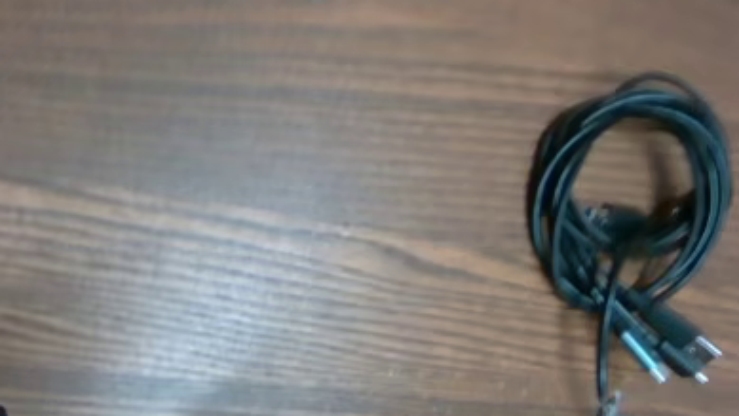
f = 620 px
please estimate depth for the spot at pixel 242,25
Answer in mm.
285 millimeters
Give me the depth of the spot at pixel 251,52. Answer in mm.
284 millimeters
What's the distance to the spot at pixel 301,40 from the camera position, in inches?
12 inches
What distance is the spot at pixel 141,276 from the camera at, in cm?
24 centimeters
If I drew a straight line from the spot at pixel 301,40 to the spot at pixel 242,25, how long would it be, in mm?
29 millimeters
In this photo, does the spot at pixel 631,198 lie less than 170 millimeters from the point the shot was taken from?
nope
